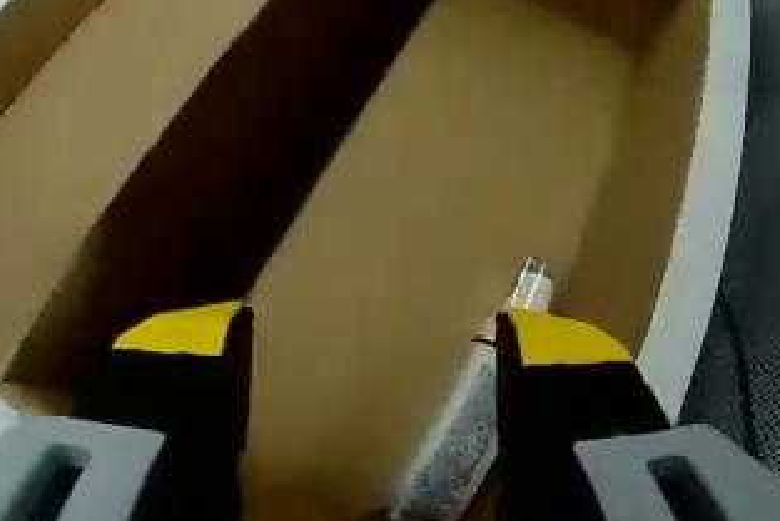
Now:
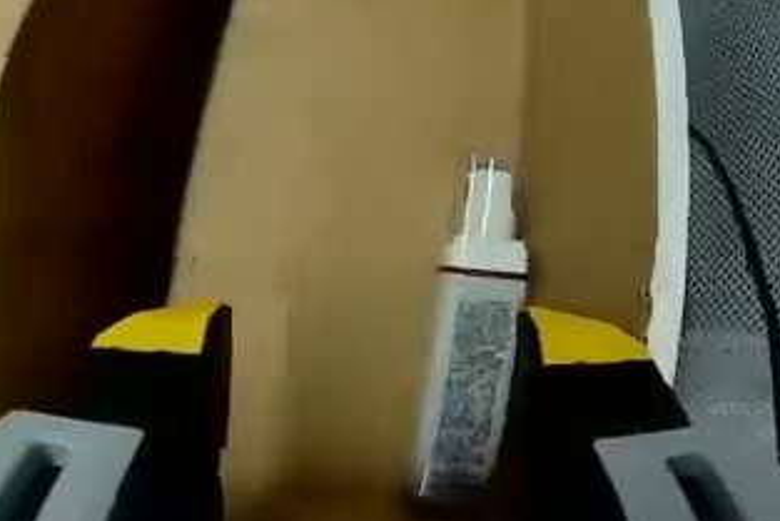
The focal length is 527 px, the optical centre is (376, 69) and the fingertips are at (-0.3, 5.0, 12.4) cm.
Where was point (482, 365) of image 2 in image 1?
[483, 422]
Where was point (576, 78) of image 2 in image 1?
[627, 216]
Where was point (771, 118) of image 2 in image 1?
out of view
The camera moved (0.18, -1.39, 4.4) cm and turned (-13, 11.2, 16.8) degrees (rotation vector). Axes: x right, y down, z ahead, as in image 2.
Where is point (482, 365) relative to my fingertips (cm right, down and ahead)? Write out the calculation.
Match in image 1: (483, 422)
Lens distortion: too large to triangulate
Depth by eye ≈ 14.1 cm
Right of the camera ≈ 3.2 cm
Down from the camera ≈ 9.1 cm
From the fingertips = (right, down, depth) − fingertips = (3.2, 9.1, 14.1) − (-0.3, 5.0, 12.4) = (3.5, 4.1, 1.7) cm
Would the fingertips close on that exact spot? no
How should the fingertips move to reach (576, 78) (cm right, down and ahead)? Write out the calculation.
Match in image 1: (627, 216)
Lens distortion: too large to triangulate
Depth by eye ≈ 16.3 cm
Right of the camera ≈ 6.5 cm
Down from the camera ≈ 0.3 cm
From the fingertips = (right, down, depth) − fingertips = (6.5, 0.3, 16.3) − (-0.3, 5.0, 12.4) = (6.8, -4.7, 3.9) cm
Would the fingertips close on that exact spot? no
